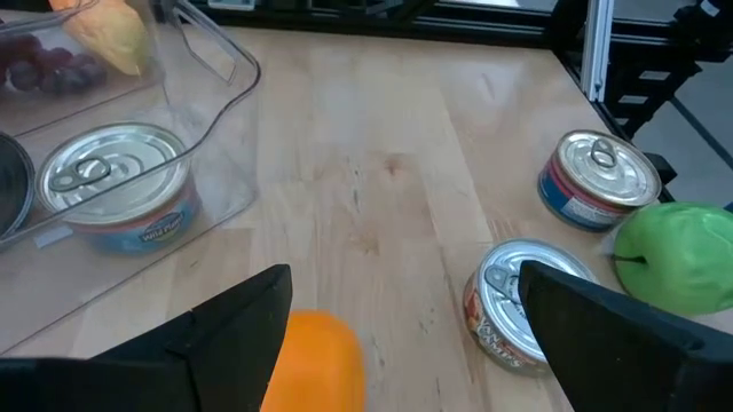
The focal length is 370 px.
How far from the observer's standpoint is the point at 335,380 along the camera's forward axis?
16.7 centimetres

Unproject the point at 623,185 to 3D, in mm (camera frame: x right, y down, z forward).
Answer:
(203, -19, 294)

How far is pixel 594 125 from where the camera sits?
409mm

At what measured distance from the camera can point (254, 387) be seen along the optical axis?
0.082 meters

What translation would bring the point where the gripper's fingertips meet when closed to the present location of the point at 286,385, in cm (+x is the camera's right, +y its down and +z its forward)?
(-4.6, 5.8, 5.3)

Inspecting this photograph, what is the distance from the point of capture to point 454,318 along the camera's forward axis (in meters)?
0.251

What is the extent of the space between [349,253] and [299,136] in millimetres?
128

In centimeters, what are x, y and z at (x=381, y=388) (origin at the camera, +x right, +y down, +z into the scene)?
(0.7, 10.6, 21.9)

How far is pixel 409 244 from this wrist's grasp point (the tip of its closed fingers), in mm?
174

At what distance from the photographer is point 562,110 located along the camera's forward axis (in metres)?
0.418

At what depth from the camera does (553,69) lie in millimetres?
471

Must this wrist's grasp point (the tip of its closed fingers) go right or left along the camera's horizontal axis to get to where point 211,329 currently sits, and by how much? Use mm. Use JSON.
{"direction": "left", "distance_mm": 39}

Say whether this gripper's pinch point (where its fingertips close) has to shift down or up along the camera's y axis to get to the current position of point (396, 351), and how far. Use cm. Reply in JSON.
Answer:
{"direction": "down", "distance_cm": 7.0}

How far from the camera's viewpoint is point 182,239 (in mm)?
251

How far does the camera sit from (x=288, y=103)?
0.361 m

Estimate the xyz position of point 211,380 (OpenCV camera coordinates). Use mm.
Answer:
(-28, 30, 64)

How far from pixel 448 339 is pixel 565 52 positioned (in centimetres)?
44.9

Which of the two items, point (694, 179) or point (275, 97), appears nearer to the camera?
point (275, 97)

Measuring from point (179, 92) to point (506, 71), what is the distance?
0.368 metres

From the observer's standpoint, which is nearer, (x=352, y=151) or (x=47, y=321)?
(x=47, y=321)

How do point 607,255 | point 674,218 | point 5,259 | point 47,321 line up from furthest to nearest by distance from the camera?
1. point 607,255
2. point 674,218
3. point 47,321
4. point 5,259

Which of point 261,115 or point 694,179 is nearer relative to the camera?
point 261,115

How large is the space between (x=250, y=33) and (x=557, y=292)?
1.462 feet

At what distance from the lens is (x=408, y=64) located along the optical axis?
431 millimetres

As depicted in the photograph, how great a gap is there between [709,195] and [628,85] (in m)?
1.548

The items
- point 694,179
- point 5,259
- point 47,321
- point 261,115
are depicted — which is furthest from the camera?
point 694,179

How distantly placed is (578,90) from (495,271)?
0.330 meters
